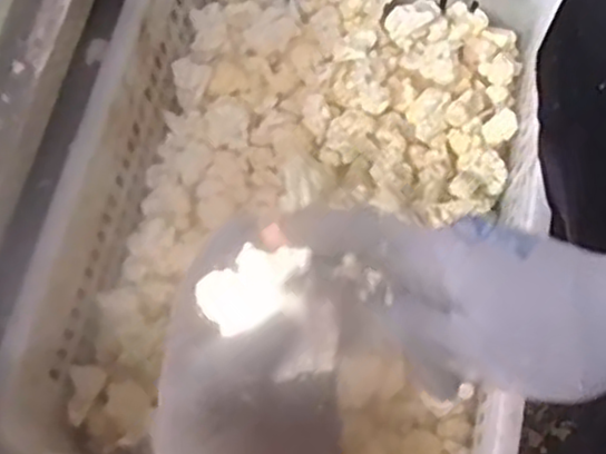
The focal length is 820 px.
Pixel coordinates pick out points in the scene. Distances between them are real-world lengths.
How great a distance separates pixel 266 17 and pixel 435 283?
0.517 meters

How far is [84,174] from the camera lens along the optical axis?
2.060ft

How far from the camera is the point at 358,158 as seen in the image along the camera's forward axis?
76.1 cm

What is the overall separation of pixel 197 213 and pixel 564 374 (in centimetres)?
46.4

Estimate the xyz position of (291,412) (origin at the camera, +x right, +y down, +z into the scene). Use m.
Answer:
(-0.004, 0.075, 0.334)

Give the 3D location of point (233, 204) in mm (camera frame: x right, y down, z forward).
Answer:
(-60, -20, 718)

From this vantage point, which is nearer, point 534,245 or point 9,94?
point 534,245

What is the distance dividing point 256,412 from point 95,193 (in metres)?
0.363

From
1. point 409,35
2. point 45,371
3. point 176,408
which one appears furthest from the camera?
point 409,35

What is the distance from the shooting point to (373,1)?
78.0 cm

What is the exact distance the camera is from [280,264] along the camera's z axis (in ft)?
1.235

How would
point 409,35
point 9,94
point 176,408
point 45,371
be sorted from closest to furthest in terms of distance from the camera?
point 176,408 < point 9,94 < point 45,371 < point 409,35

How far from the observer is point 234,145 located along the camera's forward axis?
0.754 m

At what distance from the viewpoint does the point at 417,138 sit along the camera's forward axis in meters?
0.745

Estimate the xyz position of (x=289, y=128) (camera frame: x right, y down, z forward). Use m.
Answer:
(-0.012, -0.090, 0.749)

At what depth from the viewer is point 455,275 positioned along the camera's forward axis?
1.015 ft

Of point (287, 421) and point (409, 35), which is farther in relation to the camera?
point (409, 35)

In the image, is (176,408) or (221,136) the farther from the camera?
(221,136)

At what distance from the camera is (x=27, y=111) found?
525 millimetres

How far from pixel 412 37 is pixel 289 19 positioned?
124mm

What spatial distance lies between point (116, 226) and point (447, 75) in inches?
12.69

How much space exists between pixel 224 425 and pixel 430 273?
0.323ft

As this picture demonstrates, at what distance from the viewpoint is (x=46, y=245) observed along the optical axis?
60.8 cm
